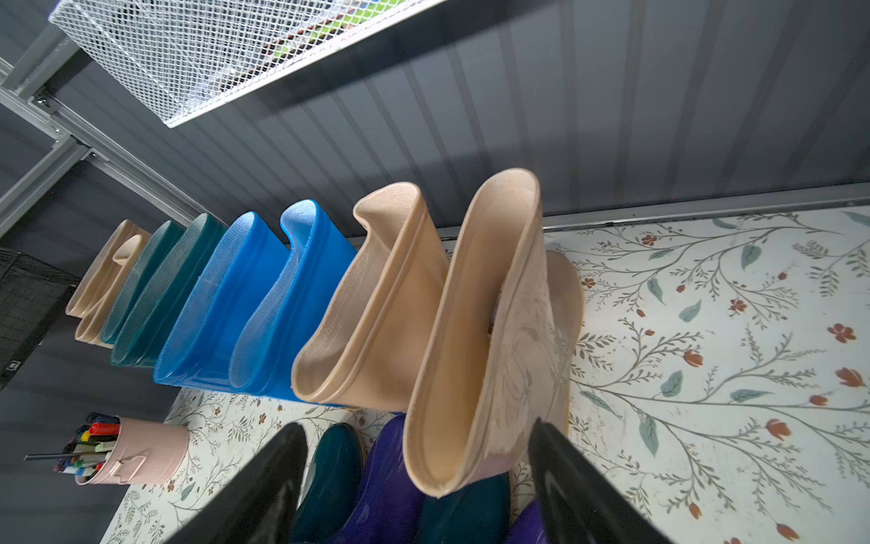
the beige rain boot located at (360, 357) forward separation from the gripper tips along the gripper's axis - 8 centimeters
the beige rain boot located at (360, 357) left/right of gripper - left
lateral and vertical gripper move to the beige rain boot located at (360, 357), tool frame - 4 centimeters left and 4 centimeters down
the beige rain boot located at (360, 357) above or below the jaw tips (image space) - above
